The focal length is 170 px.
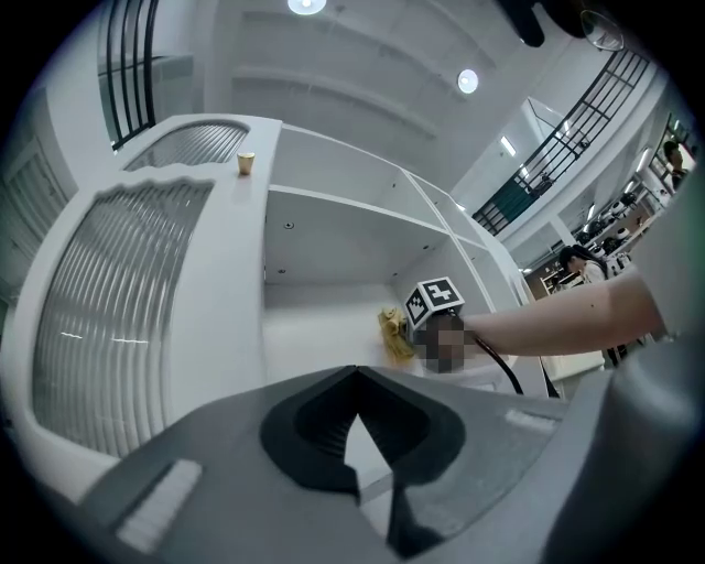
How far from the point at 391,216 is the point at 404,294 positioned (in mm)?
290

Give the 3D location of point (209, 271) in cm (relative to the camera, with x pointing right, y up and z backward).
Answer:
(-10.0, 0.8, -9.4)

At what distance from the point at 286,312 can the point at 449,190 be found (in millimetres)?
5148

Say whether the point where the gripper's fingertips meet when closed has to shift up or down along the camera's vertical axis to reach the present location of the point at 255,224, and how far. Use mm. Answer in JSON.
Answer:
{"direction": "up", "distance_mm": 105}

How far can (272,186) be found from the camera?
18.0 cm

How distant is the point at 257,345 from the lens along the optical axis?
8.8 cm

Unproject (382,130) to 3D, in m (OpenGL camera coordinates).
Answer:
(0.492, 2.704, -2.299)

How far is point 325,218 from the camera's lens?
9.47 inches

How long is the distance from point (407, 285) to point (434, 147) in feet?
12.87

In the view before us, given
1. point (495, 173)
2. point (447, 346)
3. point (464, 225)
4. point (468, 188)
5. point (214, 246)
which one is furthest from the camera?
point (468, 188)

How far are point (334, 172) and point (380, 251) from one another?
0.31m

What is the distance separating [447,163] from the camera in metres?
3.10

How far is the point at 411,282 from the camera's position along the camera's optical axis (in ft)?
1.57

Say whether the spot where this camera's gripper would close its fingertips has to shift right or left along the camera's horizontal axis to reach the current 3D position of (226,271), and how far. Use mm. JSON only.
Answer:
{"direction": "left", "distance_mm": 98}

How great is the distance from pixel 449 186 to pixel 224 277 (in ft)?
17.05

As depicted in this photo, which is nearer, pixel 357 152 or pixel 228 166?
pixel 228 166

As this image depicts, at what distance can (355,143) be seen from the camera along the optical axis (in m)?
2.43

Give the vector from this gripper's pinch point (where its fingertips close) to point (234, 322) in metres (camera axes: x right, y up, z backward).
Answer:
(-0.082, 0.029, 0.022)

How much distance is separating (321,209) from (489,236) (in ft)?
7.20

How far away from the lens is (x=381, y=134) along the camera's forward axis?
236.7cm

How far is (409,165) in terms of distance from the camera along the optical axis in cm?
306.2

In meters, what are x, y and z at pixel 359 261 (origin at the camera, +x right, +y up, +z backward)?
(0.011, 0.049, -0.374)

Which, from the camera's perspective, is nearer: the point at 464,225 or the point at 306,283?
the point at 306,283

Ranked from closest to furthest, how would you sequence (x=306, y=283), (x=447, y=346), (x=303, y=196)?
(x=303, y=196), (x=447, y=346), (x=306, y=283)

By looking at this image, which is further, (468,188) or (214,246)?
(468,188)

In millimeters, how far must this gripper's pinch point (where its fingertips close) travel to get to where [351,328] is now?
303

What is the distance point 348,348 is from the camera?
1.236 feet
